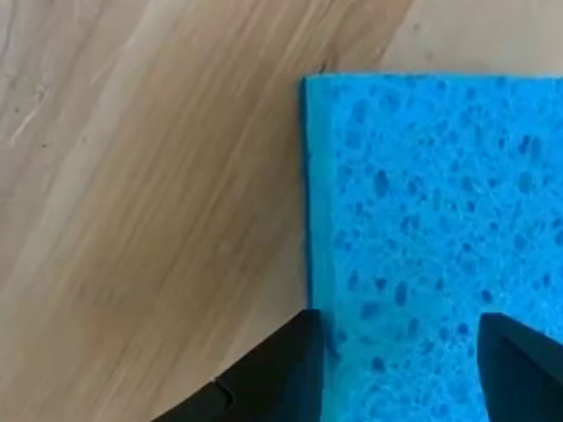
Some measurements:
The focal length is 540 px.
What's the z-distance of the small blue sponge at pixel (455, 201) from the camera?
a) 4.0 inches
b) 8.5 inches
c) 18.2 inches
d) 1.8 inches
a)
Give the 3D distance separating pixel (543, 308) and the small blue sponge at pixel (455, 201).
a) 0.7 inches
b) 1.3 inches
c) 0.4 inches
b)
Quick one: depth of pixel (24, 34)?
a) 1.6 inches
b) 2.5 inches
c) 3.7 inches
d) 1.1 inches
c)
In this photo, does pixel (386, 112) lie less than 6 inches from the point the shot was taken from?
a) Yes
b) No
a)
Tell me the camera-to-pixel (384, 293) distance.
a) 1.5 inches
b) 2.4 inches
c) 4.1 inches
c)
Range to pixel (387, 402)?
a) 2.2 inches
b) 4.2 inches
b)
